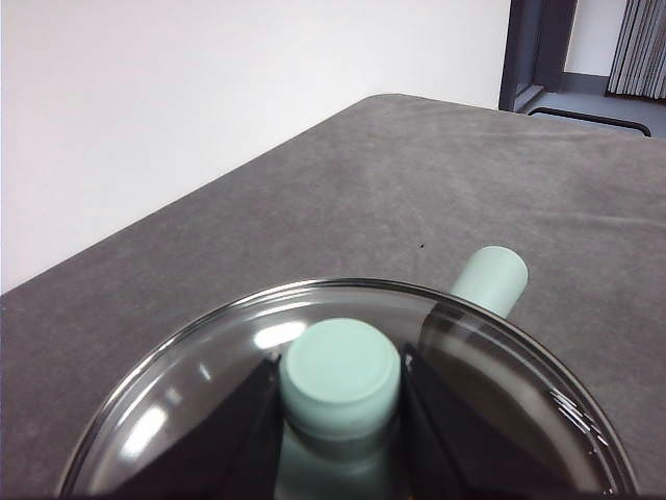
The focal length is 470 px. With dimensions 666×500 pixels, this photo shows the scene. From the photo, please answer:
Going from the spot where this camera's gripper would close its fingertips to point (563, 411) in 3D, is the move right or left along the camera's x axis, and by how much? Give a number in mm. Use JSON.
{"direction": "right", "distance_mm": 71}

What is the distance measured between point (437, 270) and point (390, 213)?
10.5 cm

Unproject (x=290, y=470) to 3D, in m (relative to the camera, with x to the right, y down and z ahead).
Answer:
(-0.012, 0.053, 0.115)

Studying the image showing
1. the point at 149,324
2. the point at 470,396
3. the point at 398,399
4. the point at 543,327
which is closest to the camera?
the point at 398,399

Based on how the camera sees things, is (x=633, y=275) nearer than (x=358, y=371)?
No

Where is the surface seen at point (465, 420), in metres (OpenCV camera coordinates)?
(0.022, 0.030, 0.084)

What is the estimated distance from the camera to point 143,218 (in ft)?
1.72

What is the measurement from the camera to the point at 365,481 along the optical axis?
0.11m

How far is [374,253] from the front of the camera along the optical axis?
1.482 feet

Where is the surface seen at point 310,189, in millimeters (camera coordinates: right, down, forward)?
(-36, -73, 556)

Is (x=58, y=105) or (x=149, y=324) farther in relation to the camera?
(x=58, y=105)

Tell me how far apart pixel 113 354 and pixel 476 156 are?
46.4 cm

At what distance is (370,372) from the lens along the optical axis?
0.358ft

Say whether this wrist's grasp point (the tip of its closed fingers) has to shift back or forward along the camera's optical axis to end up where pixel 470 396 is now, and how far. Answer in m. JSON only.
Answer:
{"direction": "forward", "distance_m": 0.048}

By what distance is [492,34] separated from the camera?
1129mm

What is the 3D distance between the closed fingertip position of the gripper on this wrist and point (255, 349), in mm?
69

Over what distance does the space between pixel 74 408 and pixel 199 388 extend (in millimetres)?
215

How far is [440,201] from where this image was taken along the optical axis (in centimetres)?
52.0

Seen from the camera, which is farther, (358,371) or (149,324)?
(149,324)

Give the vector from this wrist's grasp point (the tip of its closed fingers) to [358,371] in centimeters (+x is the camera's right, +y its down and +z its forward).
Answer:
(0.3, -0.2, -1.4)

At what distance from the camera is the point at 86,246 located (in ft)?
1.59

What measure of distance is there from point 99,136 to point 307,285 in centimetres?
36.6

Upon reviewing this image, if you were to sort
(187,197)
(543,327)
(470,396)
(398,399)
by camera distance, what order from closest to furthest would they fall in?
(398,399), (470,396), (543,327), (187,197)

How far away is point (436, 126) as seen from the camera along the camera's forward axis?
0.68m

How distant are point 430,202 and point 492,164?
4.80 inches

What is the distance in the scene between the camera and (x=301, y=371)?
110mm
